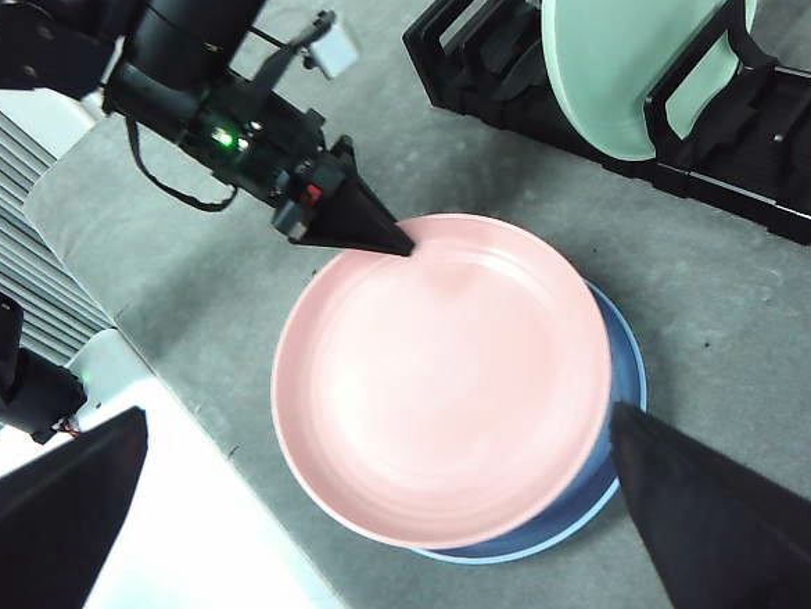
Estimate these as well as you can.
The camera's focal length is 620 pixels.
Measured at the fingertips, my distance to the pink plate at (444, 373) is 10.4 inches.
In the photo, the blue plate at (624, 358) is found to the right of the gripper.
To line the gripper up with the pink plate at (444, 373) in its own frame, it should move 1.6 inches right and 4.9 inches down.
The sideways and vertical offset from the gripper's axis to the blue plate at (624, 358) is 5.7 inches right and 4.2 inches down.
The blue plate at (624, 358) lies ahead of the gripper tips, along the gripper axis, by 8.7 inches.
